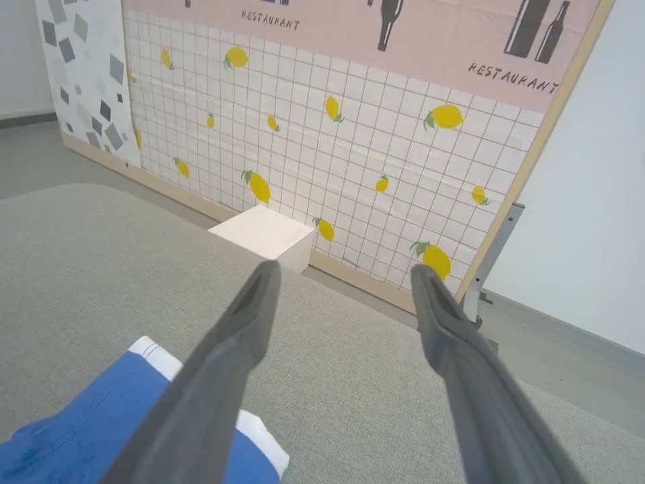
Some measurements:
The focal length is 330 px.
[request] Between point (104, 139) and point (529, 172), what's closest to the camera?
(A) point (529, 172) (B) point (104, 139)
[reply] (A)
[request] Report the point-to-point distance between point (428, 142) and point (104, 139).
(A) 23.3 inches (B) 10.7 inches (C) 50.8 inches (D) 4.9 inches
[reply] (C)
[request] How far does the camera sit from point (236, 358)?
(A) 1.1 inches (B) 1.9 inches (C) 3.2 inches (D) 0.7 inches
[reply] (C)
